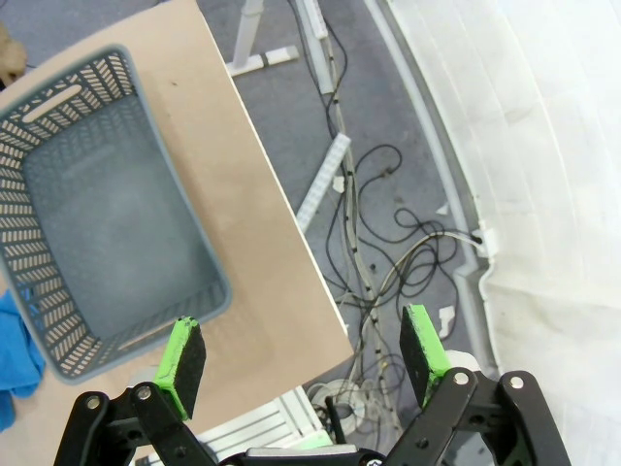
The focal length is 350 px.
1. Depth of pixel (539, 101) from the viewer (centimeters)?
94 cm.
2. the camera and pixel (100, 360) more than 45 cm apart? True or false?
False.
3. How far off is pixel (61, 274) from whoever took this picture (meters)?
0.38 m.
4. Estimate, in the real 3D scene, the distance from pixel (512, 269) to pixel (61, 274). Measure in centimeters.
167 cm.
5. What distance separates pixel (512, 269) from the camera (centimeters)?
146 cm.
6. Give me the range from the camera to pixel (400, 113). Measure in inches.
58 in.
